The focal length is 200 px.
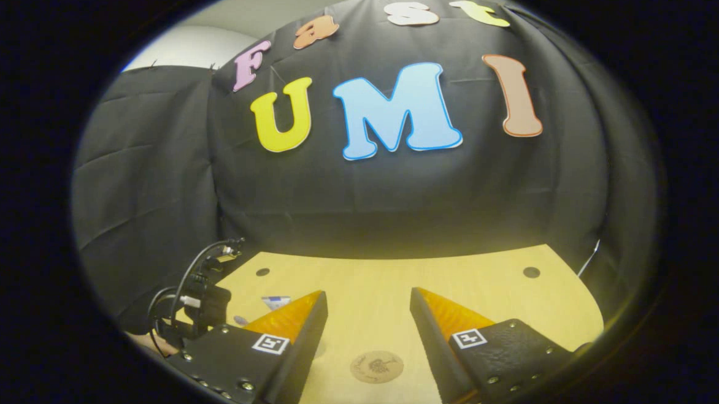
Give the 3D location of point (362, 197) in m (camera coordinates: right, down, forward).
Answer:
(0.011, -0.016, 0.631)

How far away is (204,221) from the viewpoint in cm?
80.7

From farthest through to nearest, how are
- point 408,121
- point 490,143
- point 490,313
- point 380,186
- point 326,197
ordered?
point 326,197 > point 380,186 > point 408,121 > point 490,143 > point 490,313

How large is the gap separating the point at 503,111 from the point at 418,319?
58.2 centimetres

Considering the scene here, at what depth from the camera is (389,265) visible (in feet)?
1.903

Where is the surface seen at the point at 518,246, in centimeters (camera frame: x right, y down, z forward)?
(50.1, 15.4, 46.0)

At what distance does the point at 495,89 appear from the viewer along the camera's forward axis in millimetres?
370

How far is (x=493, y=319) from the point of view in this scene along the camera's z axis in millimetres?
262

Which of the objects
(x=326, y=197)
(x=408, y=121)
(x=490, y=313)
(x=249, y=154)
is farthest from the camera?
(x=249, y=154)

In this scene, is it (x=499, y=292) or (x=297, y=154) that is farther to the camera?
(x=297, y=154)

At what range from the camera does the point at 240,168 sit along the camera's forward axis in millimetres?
804

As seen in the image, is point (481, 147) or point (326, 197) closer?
point (481, 147)

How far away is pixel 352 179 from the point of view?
632mm

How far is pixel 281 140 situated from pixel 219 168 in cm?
46.9

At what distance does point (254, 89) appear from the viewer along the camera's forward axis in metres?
0.696

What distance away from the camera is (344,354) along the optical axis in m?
0.266

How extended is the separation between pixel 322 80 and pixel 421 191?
571 mm

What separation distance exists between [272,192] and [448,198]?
661 mm

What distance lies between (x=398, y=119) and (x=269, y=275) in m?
0.692

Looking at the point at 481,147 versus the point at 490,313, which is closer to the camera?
the point at 490,313

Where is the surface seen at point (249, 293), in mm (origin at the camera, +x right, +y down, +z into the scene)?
(-334, 307, 468)

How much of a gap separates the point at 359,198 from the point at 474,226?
1.219 feet

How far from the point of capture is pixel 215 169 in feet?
2.854
